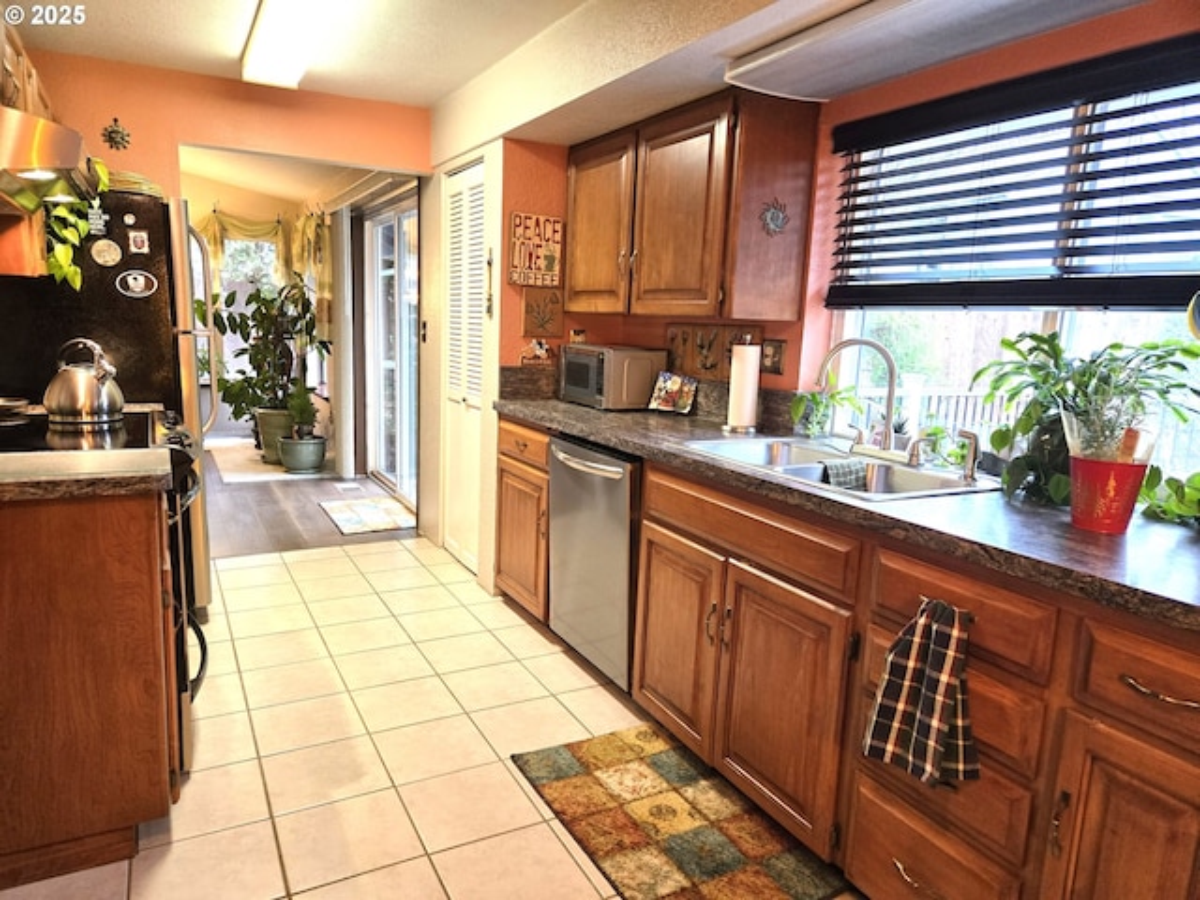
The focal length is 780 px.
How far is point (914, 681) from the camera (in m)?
1.495
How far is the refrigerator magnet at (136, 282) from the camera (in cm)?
305.9
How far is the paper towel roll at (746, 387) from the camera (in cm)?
277.3
